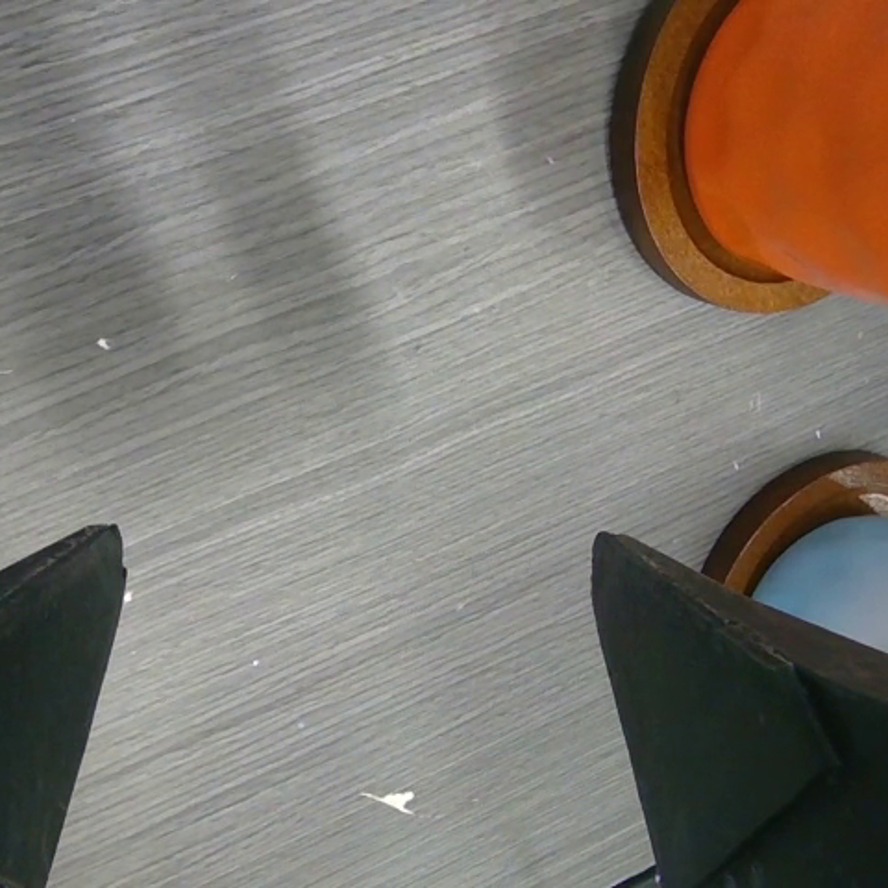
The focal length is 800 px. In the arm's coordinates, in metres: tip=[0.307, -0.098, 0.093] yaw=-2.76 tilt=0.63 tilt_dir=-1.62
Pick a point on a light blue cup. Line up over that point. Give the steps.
Light blue cup: pixel (883, 581)
Spot straight below the gripper: (274, 428)
Offset right in the picture: about 0.182 m
Offset up in the picture: about -0.053 m
Picture right, in the arm's axes = (cos(yaw), sin(yaw)) = (cos(-2.76), sin(-2.76)) = (-0.928, -0.372)
Picture up, in the arm's axes = (-sin(yaw), cos(yaw)) = (0.372, -0.928)
Move = offset right * picture right + offset up * picture up = 0.182 * (-0.928, -0.372) + (-0.053) * (0.372, -0.928) = (-0.189, -0.019) m
Goal = tip + move = (0.307, -0.098) + (-0.189, -0.019) = (0.118, -0.117) m
Length of the move = sqrt((-0.189)^2 + (-0.019)^2) = 0.190 m
Already lined up (within 0.02 m)? 0.190 >= 0.02, so no
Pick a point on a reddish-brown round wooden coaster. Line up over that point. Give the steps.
Reddish-brown round wooden coaster: pixel (850, 481)
Spot straight below the gripper: (274, 428)
Offset right in the picture: about 0.201 m
Offset up in the picture: about -0.034 m
Picture right, in the arm's axes = (cos(yaw), sin(yaw)) = (cos(-2.76), sin(-2.76)) = (-0.928, -0.372)
Picture up, in the arm's axes = (-sin(yaw), cos(yaw)) = (0.372, -0.928)
Move = offset right * picture right + offset up * picture up = 0.201 * (-0.928, -0.372) + (-0.034) * (0.372, -0.928) = (-0.199, -0.043) m
Goal = tip + move = (0.307, -0.098) + (-0.199, -0.043) = (0.108, -0.141) m
Length of the move = sqrt((-0.199)^2 + (-0.043)^2) = 0.204 m
Already lined up (within 0.02 m)? 0.204 >= 0.02, so no
